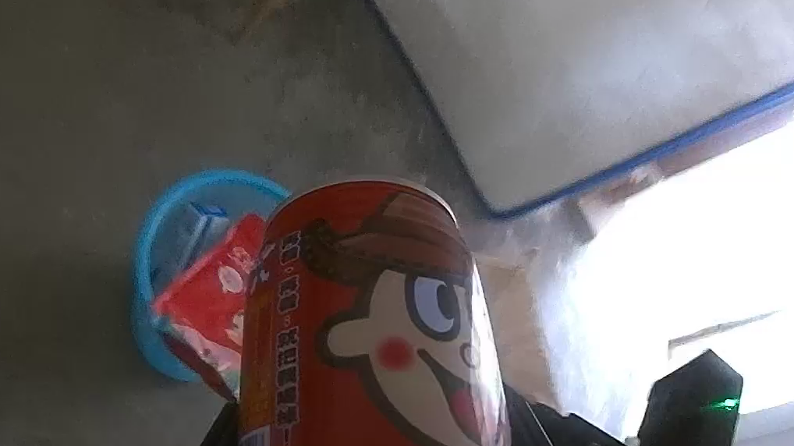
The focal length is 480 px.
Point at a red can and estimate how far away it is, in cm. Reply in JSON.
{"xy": [376, 373], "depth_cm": 9.2}
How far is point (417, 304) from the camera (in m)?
0.100
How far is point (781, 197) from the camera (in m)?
1.624
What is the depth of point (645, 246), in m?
2.231
